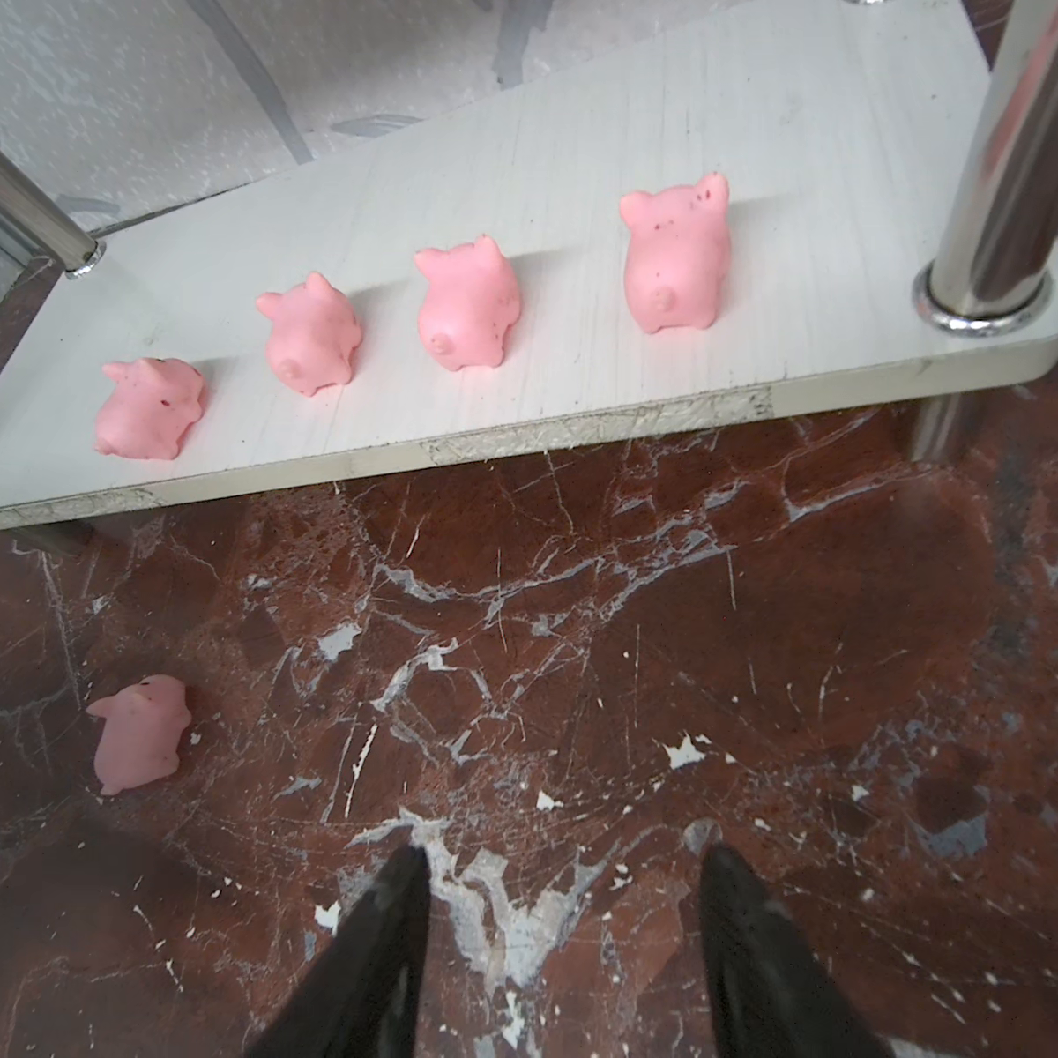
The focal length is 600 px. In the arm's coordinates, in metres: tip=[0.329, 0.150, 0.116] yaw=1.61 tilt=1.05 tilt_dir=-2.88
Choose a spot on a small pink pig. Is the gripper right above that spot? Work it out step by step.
Small pink pig: at (316, 328)
Going straight down, the gripper lands at: (675, 892)
Offset right in the image ~ -0.097 m
Offset up in the image ~ 0.171 m
Image right, in the arm's axes = (cos(yaw), sin(yaw)) = (cos(1.61), sin(1.61)) = (-0.039, 0.999)
Image up, in the arm's axes = (-sin(yaw), cos(yaw)) = (-0.999, -0.039)
Move = offset right * image right + offset up * image up = -0.097 * (-0.039, 0.999) + 0.171 * (-0.999, -0.039) = (-0.167, -0.104) m
Target = tip + move = (0.329, 0.150) + (-0.167, -0.104) = (0.162, 0.046) m
Length of the move = sqrt((-0.167)**2 + (-0.104)**2) = 0.197 m
Lined up (within 0.02 m)? 0.197 >= 0.02, so no
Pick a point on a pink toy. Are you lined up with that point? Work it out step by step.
Pink toy: at (681, 236)
Going straight down, the gripper lands at: (675, 892)
Offset right in the image ~ 0.036 m
Offset up in the image ~ 0.153 m
Image right, in the arm's axes = (cos(yaw), sin(yaw)) = (cos(1.61), sin(1.61)) = (-0.039, 0.999)
Image up, in the arm's axes = (-sin(yaw), cos(yaw)) = (-0.999, -0.039)
Move = offset right * image right + offset up * image up = 0.036 * (-0.039, 0.999) + 0.153 * (-0.999, -0.039) = (-0.154, 0.030) m
Target = tip + move = (0.329, 0.150) + (-0.154, 0.030) = (0.175, 0.180) m
Length of the move = sqrt((-0.154)**2 + 0.030**2) = 0.157 m
Lined up (within 0.02 m)? 0.157 >= 0.02, so no
